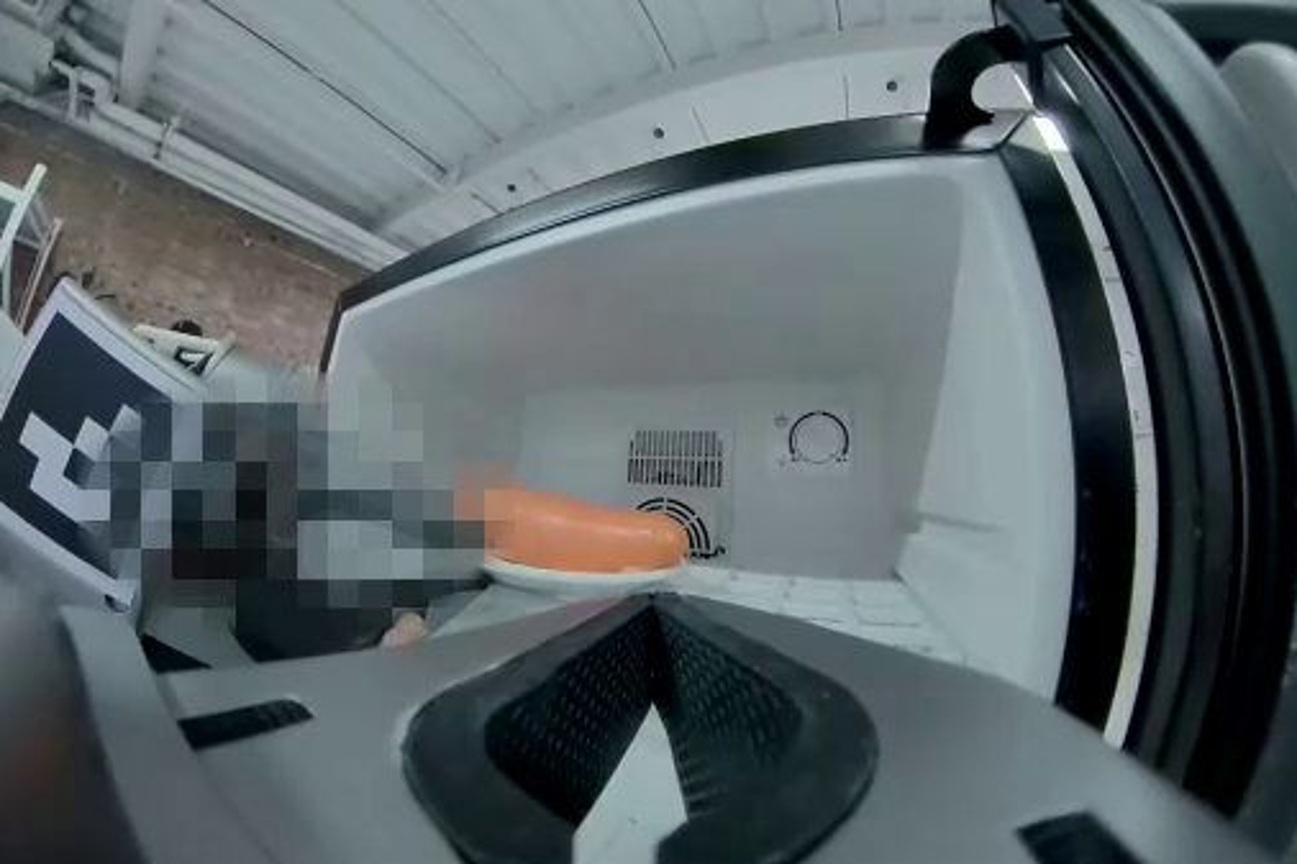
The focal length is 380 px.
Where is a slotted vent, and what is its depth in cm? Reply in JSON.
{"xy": [667, 457], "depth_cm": 33.2}
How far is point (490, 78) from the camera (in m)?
1.437
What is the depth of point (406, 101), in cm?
149.3
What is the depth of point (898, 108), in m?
1.421
